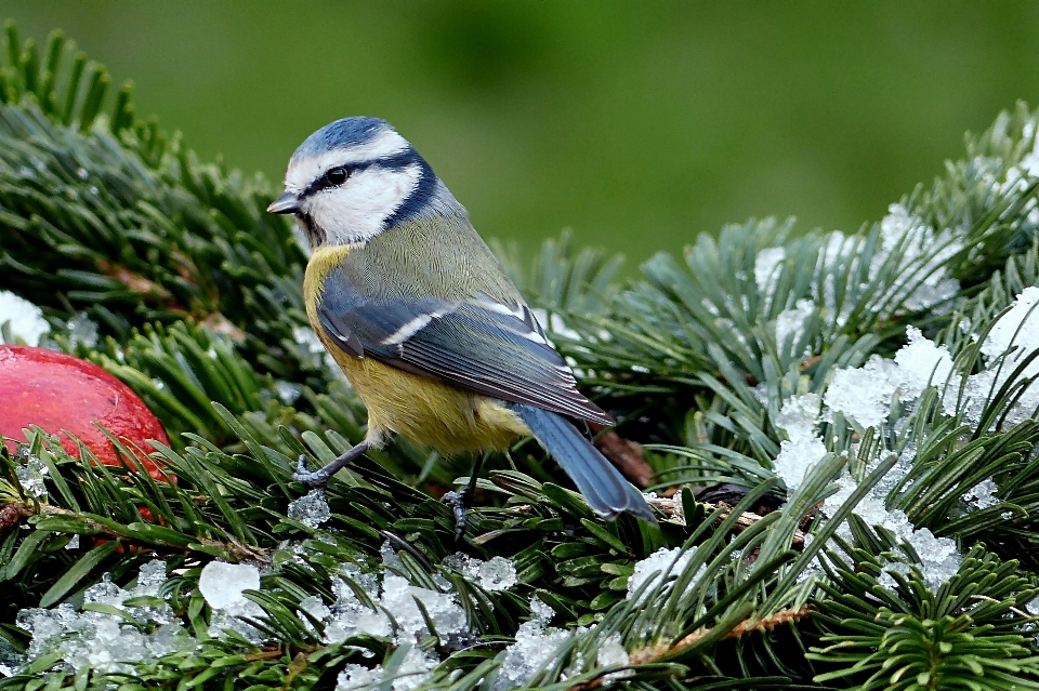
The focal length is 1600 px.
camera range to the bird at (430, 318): 34 centimeters.
